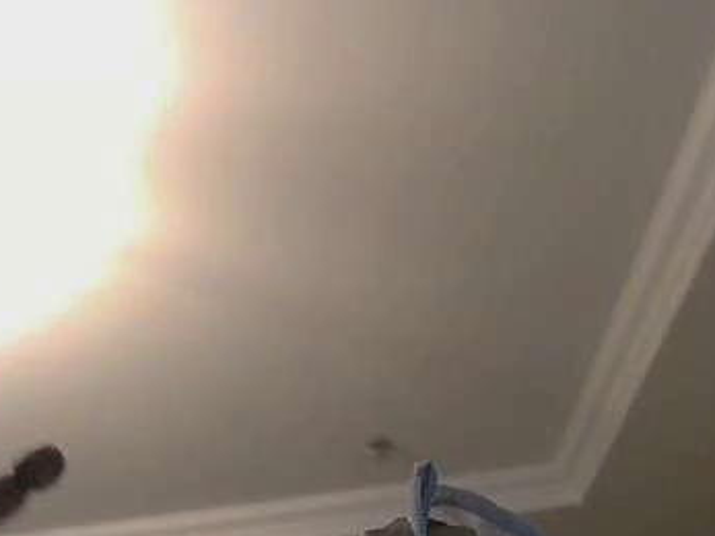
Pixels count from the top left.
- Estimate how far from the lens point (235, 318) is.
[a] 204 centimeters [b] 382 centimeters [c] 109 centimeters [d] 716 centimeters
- [a]
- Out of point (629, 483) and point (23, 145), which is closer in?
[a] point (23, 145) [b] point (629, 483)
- [a]
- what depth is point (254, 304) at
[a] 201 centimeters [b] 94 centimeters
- [a]
